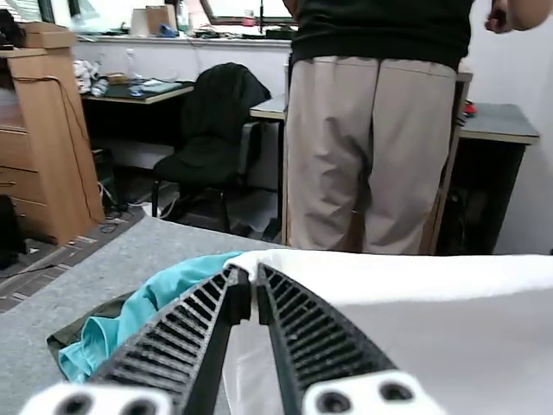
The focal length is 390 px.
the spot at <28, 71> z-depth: 159.9 centimeters.
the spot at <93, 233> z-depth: 197.2 centimeters.
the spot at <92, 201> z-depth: 199.2 centimeters.
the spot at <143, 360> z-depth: 8.6 centimeters.
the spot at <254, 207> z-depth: 207.0 centimeters.
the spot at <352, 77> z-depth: 74.7 centimeters.
